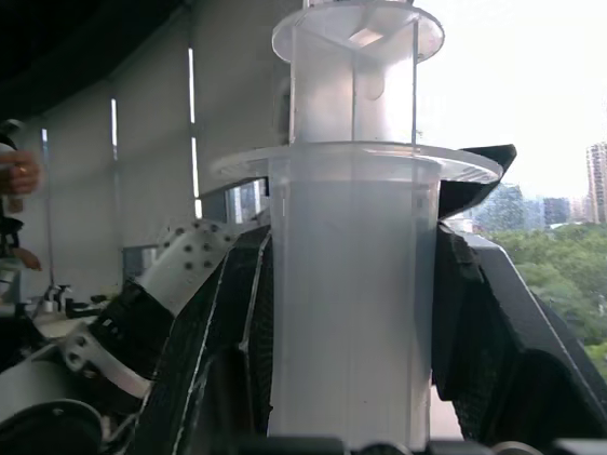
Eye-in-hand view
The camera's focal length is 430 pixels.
How far from the camera would you say the point at x=68, y=391 is, in cm? Leave out the unit. Answer: 24.5
Can you tell how far the point at x=392, y=404 is from the camera, in cm? Leave out the unit. Answer: 8.8
What is the depth separation between the point at x=387, y=182 and the point at x=200, y=224, the farther of the two, in cm? Leave out the unit. Answer: 20.3
What is the depth value of the point at x=342, y=154, in cm? Leave out the unit. Answer: 8.0
From the point at x=387, y=182, how far is the point at x=342, y=154, in cm? Leave out the unit. Answer: 1.0
The point at x=420, y=189 nearer to the lens than the point at x=110, y=399? (Y/N) Answer: Y
If you measured straight from the point at x=420, y=189 to the point at x=110, y=399 with a ruler, what would you get, in cm? Leave out the unit. Answer: 24.3
